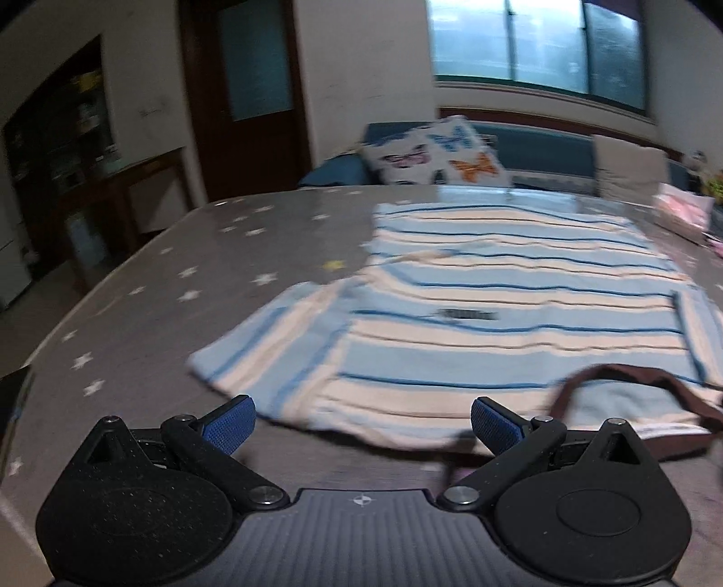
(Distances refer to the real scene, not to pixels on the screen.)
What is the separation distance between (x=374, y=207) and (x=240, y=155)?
2.131 metres

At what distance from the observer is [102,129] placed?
1.895 meters

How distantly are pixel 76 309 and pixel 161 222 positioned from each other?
8.065ft

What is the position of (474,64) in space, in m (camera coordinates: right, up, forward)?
(0.863, 1.948, 1.956)

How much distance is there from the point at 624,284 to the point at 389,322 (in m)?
0.266

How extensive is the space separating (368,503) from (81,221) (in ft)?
15.037

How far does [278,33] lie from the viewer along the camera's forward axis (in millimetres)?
1686

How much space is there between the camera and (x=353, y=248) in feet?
1.268

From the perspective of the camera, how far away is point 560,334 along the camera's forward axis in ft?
0.763

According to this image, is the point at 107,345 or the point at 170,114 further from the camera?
the point at 170,114

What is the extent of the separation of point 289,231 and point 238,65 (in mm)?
2362

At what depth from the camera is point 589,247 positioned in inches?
13.89

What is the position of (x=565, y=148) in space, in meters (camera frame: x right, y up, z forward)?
(1.167, 0.968, 1.511)

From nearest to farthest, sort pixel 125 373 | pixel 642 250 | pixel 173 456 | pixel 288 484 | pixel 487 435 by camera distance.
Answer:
pixel 173 456 → pixel 487 435 → pixel 288 484 → pixel 125 373 → pixel 642 250

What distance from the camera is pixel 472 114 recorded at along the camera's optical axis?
1799 mm

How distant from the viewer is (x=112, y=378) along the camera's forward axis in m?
0.233

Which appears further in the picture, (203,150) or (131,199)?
(131,199)

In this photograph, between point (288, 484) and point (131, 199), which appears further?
point (131, 199)

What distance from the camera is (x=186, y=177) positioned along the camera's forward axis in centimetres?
209.4

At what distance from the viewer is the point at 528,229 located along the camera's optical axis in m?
0.396

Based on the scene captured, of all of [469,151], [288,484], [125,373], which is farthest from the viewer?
[469,151]

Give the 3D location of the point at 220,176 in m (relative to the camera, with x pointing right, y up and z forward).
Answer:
(-1.062, 1.045, 2.202)
